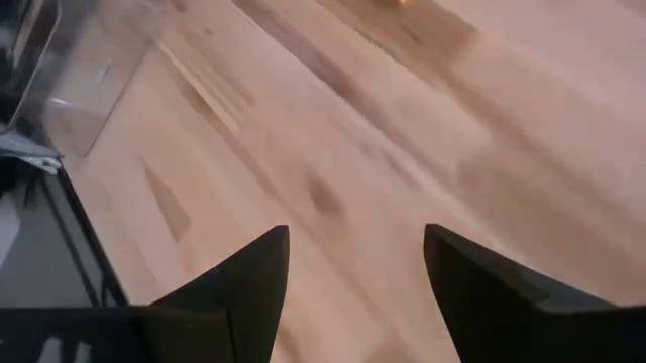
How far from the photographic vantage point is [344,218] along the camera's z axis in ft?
0.77

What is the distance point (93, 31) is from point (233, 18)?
0.24 m

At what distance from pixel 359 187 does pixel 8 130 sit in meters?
0.48

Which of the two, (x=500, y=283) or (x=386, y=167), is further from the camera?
(x=386, y=167)

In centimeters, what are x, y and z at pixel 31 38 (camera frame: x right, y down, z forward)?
(-41.1, -20.0, 45.1)

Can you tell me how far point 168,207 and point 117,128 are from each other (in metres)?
0.13

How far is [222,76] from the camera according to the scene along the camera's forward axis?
11.87 inches

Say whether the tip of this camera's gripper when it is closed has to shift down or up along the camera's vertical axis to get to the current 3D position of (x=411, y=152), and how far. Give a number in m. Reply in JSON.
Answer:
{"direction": "up", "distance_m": 0.038}

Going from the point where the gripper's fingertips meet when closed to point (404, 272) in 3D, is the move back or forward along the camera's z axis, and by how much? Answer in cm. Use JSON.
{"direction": "forward", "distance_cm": 10.5}

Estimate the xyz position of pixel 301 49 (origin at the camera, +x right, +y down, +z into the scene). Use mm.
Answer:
(-21, -106, 262)

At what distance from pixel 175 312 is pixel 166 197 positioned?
1.055 ft

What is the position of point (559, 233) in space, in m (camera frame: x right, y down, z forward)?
(0.126, 0.028, 0.176)

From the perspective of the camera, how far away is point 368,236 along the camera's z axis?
0.743 feet

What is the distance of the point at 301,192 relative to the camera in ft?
0.83

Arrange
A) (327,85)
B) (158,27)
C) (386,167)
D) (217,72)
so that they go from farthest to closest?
(158,27) > (217,72) > (327,85) > (386,167)

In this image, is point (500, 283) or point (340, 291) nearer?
point (500, 283)

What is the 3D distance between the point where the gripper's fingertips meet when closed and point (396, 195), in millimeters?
116

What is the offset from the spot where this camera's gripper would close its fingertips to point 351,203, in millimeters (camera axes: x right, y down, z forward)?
(7, -4, 125)

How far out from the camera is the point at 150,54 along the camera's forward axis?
0.36 m

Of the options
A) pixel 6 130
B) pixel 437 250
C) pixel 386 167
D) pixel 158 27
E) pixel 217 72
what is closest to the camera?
pixel 437 250

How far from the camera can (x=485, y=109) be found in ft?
0.65

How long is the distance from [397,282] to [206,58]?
265 millimetres

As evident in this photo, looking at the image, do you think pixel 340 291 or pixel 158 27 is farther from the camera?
pixel 158 27

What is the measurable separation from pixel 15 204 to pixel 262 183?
47.8 cm

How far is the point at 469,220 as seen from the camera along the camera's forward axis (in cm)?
19.7

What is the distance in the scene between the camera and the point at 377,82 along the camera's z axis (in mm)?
230

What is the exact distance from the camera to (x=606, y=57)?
171 mm
